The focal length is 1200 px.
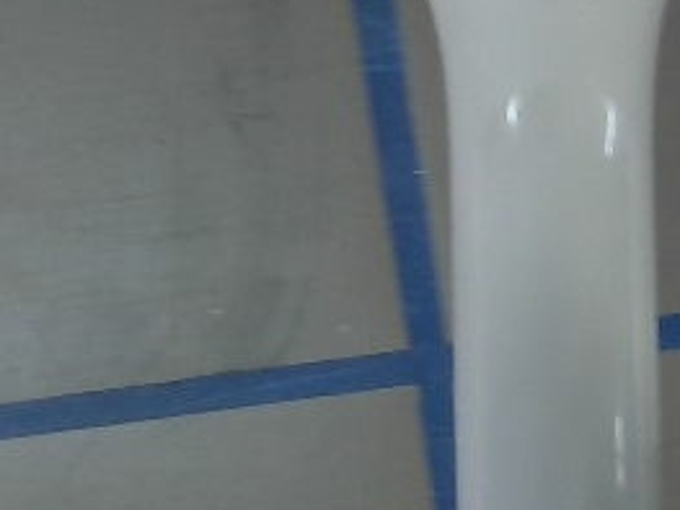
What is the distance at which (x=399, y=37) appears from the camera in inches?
10.68

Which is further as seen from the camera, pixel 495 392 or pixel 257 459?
pixel 257 459

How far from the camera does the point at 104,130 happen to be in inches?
11.26

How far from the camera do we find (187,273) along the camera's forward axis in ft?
0.98

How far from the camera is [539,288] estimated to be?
0.13m

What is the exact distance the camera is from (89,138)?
287mm

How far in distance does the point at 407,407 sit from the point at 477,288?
180mm

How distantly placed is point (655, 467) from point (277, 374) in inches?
7.10

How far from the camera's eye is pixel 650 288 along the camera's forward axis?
131 millimetres

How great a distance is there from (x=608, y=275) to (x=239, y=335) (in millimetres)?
186

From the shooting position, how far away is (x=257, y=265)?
296 millimetres

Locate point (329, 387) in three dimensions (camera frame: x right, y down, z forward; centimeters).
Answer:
(-0.2, 3.3, 30.7)

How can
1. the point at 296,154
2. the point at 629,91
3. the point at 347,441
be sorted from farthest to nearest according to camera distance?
the point at 347,441
the point at 296,154
the point at 629,91

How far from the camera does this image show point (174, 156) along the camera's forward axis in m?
0.29

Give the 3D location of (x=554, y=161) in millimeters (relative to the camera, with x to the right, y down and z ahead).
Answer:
(22, -10, 124)

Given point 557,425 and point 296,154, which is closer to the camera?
point 557,425

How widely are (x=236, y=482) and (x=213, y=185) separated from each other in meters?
0.08

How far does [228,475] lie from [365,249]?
7.3 cm

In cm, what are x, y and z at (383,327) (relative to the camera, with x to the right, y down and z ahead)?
(1.1, 1.8, 29.9)

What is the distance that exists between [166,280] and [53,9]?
0.07m

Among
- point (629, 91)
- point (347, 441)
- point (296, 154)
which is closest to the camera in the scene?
point (629, 91)

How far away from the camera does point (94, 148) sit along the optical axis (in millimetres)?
288

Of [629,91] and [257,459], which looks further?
[257,459]
